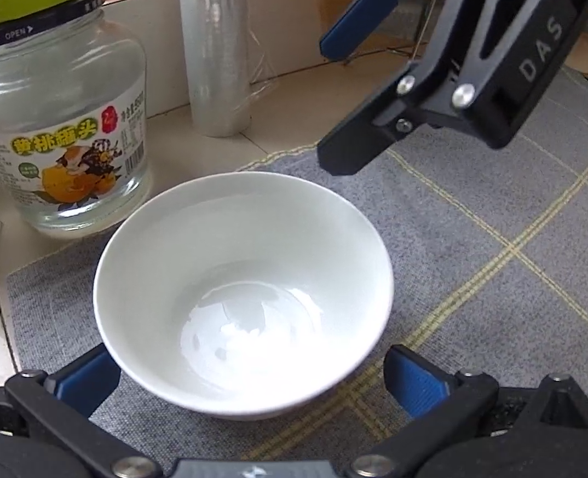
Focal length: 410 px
Query: Check: the white bowl @ (243,287) nearer than 0.4 metres to camera?
Result: yep
Query: I'd like the distance from the camera to the surface at (91,385).
Result: 0.106 metres
Query: What's the depth to the surface at (252,303)?
Result: 0.186 metres
Query: Which is nearer to the camera, would you say: the grey mat @ (505,234) or the surface at (65,119)?
Result: the surface at (65,119)
Query: From this vantage point, how far off is the surface at (88,307)?
Result: 0.189 metres
